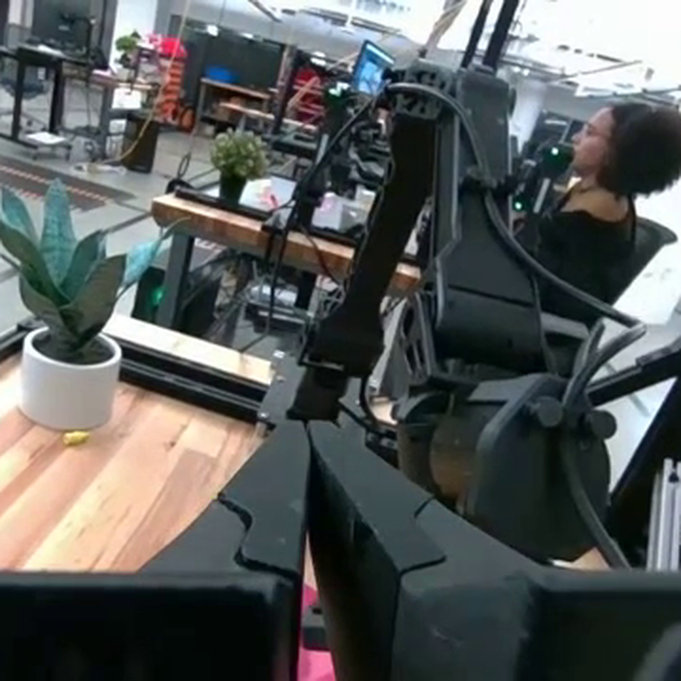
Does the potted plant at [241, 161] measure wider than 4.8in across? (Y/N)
Y.
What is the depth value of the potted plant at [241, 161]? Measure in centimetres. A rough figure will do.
Roughly 196cm.
